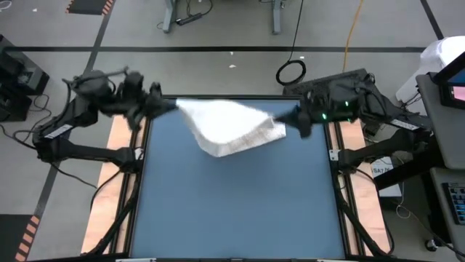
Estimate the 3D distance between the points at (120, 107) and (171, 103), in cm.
12.5
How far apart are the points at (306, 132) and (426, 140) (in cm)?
37.6
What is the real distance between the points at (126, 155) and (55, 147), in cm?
23.7
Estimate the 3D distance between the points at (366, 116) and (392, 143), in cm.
29.5
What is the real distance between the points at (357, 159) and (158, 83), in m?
0.746
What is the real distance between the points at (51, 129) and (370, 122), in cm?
82.3
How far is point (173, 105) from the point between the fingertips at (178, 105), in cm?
1.4
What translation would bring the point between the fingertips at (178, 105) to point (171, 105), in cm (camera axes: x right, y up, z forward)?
-1.7, -0.1, -0.8
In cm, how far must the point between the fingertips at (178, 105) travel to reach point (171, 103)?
1.9
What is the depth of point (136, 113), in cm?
55.7
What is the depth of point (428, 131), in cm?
61.0
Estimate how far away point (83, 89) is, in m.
0.510
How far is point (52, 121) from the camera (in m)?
0.629
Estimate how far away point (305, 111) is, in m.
0.563
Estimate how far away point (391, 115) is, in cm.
55.7
